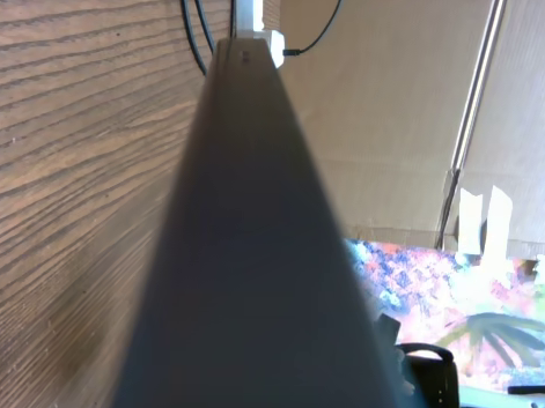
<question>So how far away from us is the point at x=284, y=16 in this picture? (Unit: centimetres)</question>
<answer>83.6</answer>
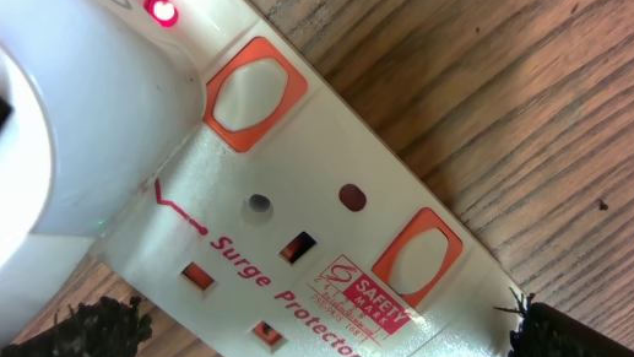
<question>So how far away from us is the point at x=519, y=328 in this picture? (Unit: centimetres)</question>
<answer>9.6</answer>
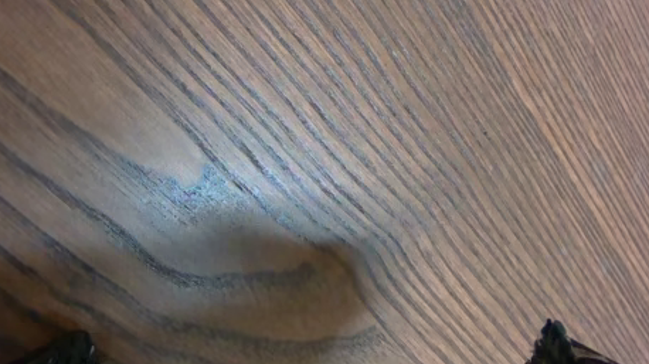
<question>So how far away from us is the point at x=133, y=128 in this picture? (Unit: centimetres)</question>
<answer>10.1</answer>
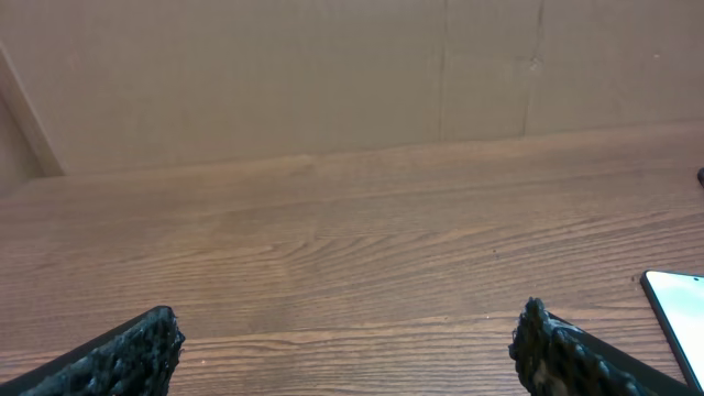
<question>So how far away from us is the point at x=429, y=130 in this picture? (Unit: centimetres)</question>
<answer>59.5</answer>
